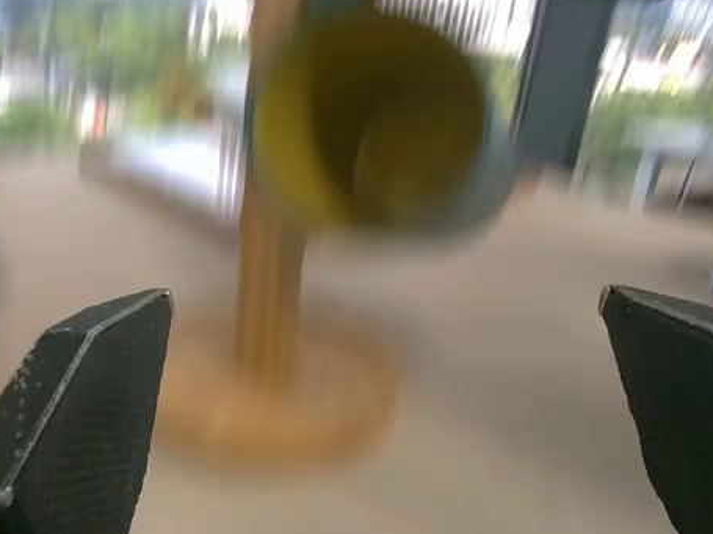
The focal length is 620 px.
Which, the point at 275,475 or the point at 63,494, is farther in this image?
the point at 275,475

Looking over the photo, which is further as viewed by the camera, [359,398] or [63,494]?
[359,398]

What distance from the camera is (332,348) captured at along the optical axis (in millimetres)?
276

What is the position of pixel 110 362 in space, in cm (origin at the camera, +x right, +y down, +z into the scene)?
(-3.0, 1.2, 7.3)

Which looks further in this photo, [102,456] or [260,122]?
[260,122]

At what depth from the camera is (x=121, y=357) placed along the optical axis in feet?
0.255

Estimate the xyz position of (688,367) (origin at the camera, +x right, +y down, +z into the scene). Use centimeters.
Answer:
(4.1, 1.3, 7.8)

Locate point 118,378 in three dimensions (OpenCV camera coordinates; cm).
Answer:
(-3.0, 1.4, 7.6)

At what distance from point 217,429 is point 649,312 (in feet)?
0.569

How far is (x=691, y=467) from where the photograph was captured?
2.96 inches

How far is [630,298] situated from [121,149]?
53.4cm

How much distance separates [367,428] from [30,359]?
0.192 metres

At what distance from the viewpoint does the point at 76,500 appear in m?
0.064

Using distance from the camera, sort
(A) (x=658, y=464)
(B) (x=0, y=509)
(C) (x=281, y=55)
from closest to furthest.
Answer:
(B) (x=0, y=509) → (A) (x=658, y=464) → (C) (x=281, y=55)

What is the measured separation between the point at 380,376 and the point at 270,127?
0.383ft

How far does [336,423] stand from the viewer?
235 mm

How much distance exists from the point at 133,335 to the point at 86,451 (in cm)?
2.0

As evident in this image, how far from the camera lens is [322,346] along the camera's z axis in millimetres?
276

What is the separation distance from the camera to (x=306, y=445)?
0.228m

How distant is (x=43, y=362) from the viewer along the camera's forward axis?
66 mm

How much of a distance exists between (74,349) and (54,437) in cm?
1.1

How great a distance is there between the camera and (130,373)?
0.264 feet

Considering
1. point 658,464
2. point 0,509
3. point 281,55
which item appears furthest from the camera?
point 281,55
